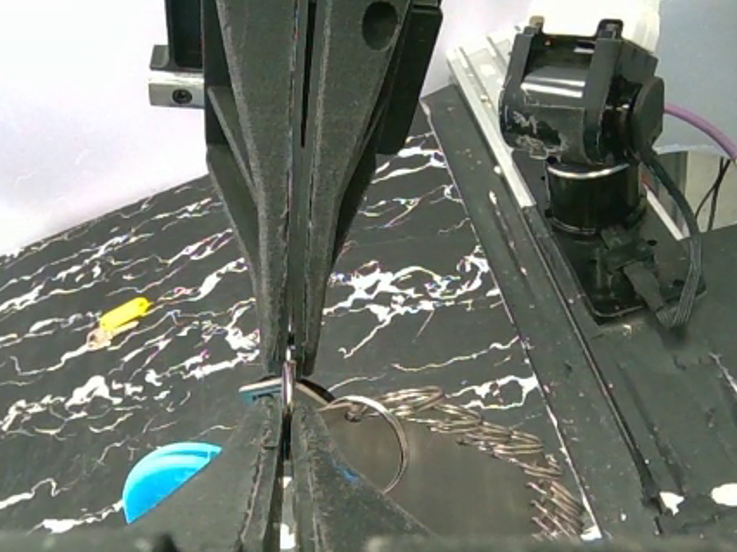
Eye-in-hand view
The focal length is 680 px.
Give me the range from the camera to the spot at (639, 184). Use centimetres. 49.0
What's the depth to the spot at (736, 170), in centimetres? 52.1
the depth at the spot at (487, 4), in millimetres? 715
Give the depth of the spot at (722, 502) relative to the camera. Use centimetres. 36.7
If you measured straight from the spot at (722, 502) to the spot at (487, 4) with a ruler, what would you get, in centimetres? 52.7
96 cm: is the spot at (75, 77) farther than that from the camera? no
